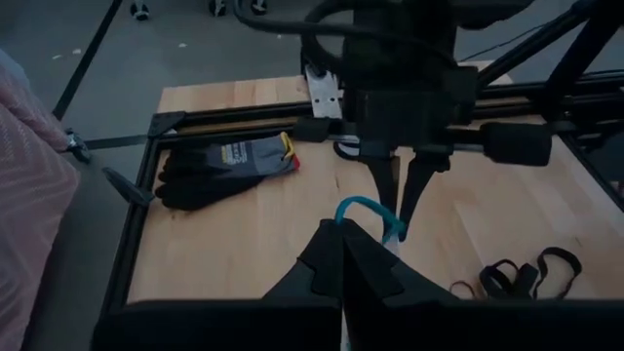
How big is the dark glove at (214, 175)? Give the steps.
Real size ≈ 21.4 cm
Edge pixels: (164, 183), (297, 162)
Size in pixels = sqrt((297 - 164)^2 + (183 - 162)^2) = 135 px
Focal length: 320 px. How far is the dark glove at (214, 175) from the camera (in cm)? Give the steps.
Depth = focal length * real size / size in pixels = 320 * 21.4 / 135 = 50.7 cm
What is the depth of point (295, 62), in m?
1.997
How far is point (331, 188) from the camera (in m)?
0.505
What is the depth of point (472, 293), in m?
0.401
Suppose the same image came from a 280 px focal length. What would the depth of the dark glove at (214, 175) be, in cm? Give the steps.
Depth = focal length * real size / size in pixels = 280 * 21.4 / 135 = 44.4 cm
